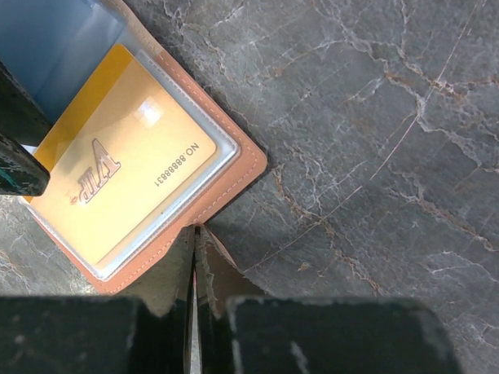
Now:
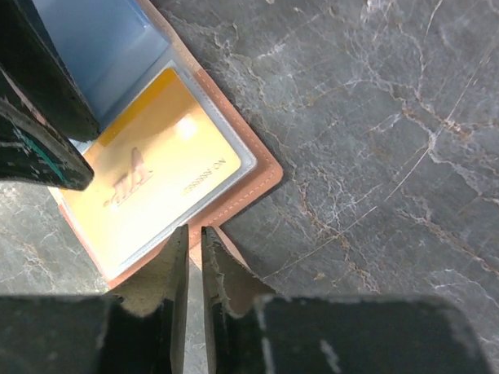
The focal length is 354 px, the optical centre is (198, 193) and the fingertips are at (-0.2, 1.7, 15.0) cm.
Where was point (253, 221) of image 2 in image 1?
[227, 211]
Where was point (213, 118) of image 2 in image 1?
[178, 99]
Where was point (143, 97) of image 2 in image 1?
[94, 82]
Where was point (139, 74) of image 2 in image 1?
[93, 62]
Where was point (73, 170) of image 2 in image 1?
[23, 172]
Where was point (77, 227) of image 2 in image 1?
[47, 227]
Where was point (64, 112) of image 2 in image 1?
[7, 113]
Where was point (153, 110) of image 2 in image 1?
[108, 95]
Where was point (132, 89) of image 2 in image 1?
[84, 78]
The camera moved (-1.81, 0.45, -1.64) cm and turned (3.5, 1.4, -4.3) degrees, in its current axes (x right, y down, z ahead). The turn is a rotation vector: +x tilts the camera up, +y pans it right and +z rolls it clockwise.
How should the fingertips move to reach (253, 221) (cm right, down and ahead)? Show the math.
Same point in image 1: (227, 211)
Lens distortion: small
With the camera's turn undone = (227, 211) rotated by (-3.5, -1.4, 4.3) degrees = (216, 235)
Disparity in x = 216 - 253 = -37 px
Pixels from centre = 216 - 198 = 18 px
Depth = (focal length * move right - pixels from centre * move ahead) / disparity = (354 * (-1.81) - 18 * (-1.64)) / (-37) = (-640.74 - (-29.52)) / (-37) = -611.22 / (-37) = 16.5 cm
Right of the camera = (x - centre x) * depth / focal length = (253 - 198) * 16.5 / 354 = 2.6 cm
Down from the camera = (y - centre y) * depth / focal length = (221 - 193) * 16.5 / 354 = 1.3 cm
From the fingertips = (right, down, depth) - fingertips = (2.6, 1.3, 16.5) - (-0.2, 1.7, 15.0) = (2.8, -0.4, 1.5) cm
Would closing now pinch that exact spot? maybe
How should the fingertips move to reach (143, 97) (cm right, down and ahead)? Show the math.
Same point in image 1: (94, 82)
Lens distortion: small
With the camera's turn undone = (94, 82) rotated by (-3.5, -1.4, 4.3) degrees = (94, 97)
Disparity in x = 94 - 143 = -49 px
Pixels from centre = 94 - 198 = -104 px
Depth = (focal length * move right - pixels from centre * move ahead) / disparity = (354 * (-1.81) - (-104) * (-1.64)) / (-49) = (-640.74 - 170.56) / (-49) = -811.3 / (-49) = 16.6 cm
Right of the camera = (x - centre x) * depth / focal length = (143 - 198) * 16.6 / 354 = -2.6 cm
Down from the camera = (y - centre y) * depth / focal length = (97 - 193) * 16.6 / 354 = -4.5 cm
From the fingertips = (right, down, depth) - fingertips = (-2.6, -4.5, 16.6) - (-0.2, 1.7, 15.0) = (-2.4, -6.2, 1.6) cm
Would closing now pinch that exact spot? no
